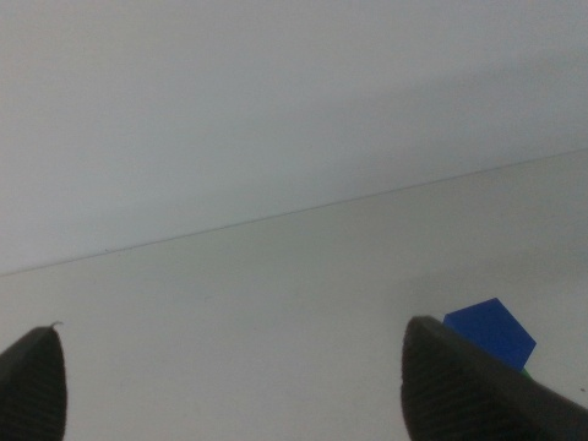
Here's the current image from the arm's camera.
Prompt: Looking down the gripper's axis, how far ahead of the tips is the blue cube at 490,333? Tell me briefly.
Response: Looks like 11.1 inches.

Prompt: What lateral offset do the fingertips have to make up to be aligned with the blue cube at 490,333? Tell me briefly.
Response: About 8.6 inches right, I think.

